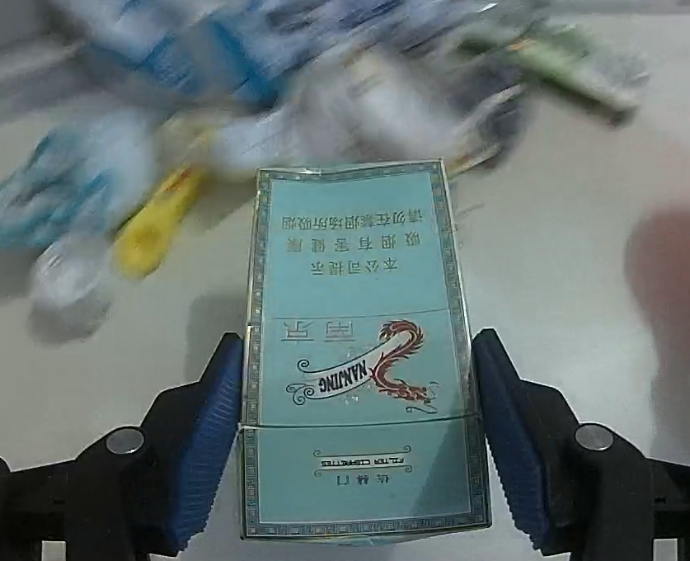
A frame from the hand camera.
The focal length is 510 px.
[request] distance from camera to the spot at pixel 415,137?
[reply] Around 6.7 inches.
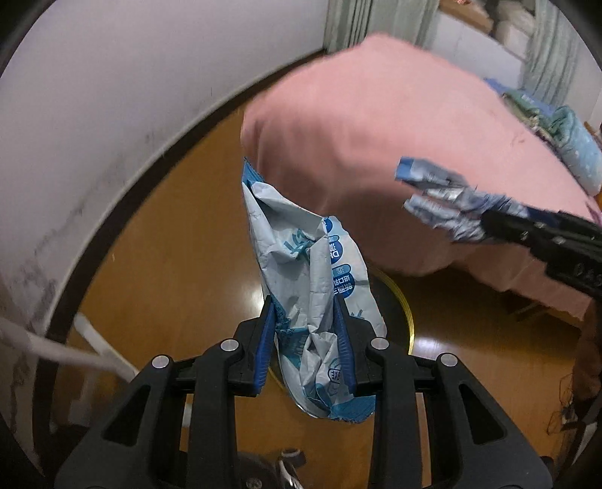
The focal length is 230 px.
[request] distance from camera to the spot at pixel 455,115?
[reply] Around 16.8 inches.
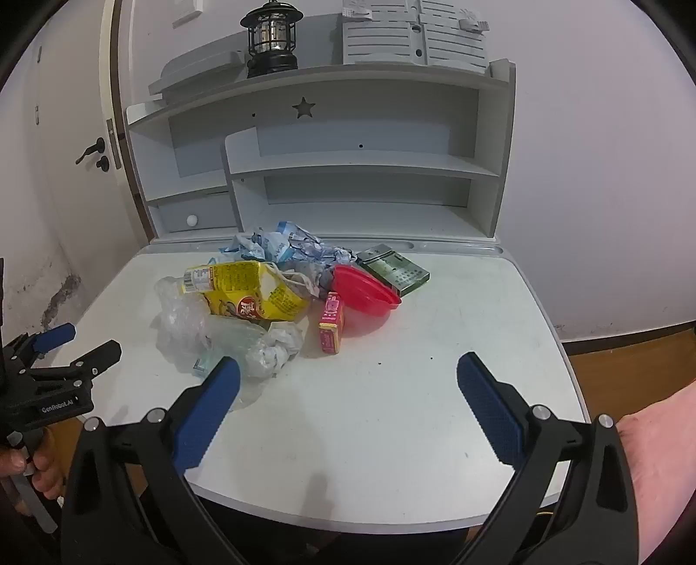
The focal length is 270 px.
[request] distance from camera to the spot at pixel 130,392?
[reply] Around 8.5 inches.
